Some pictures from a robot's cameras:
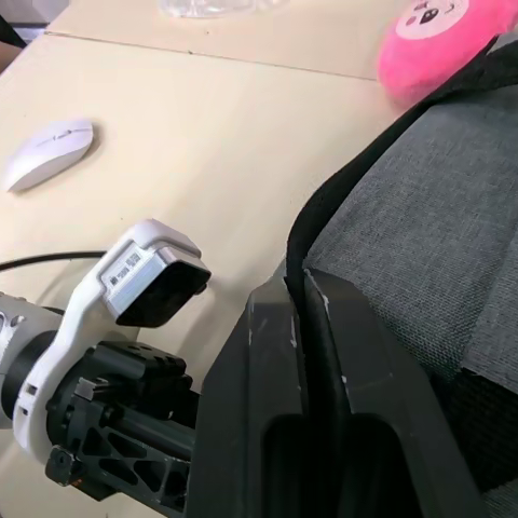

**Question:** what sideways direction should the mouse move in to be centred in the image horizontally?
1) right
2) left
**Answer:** 1) right

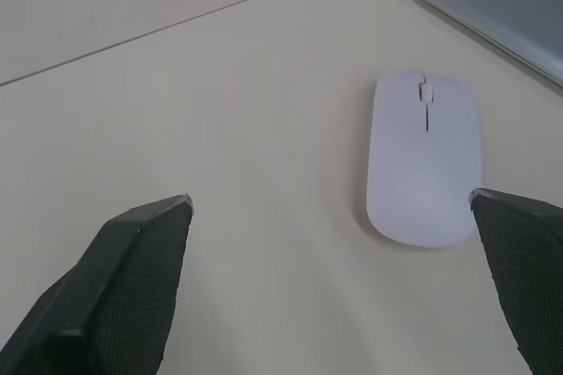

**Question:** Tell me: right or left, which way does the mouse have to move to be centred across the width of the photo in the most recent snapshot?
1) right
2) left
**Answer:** 2) left

